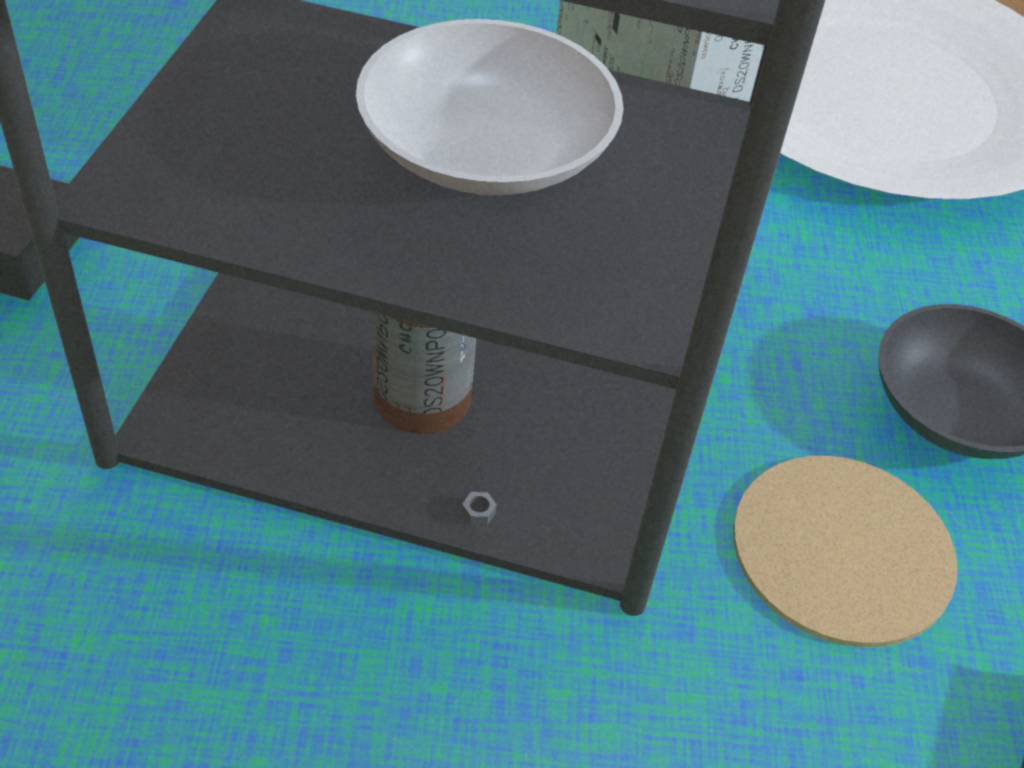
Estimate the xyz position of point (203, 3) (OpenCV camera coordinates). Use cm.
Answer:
(-19.6, -24.2, 80.9)

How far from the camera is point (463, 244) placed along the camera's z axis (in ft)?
1.535

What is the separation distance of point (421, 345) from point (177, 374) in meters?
0.133

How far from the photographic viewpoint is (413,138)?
19.63 inches

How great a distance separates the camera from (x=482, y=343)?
625 mm

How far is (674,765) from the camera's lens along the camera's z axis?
49.5 centimetres

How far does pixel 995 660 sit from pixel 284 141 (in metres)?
0.364

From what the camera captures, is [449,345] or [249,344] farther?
[249,344]

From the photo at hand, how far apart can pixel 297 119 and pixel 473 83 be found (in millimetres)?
74

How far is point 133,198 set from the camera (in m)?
0.471

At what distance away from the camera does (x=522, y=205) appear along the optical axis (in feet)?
1.590

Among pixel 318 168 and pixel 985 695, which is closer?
pixel 318 168

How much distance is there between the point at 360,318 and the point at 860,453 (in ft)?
0.824

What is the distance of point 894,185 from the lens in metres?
0.712

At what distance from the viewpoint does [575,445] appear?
23.12 inches

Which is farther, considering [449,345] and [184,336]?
[184,336]

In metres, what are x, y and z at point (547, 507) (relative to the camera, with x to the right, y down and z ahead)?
(0.016, 0.055, 0.563)

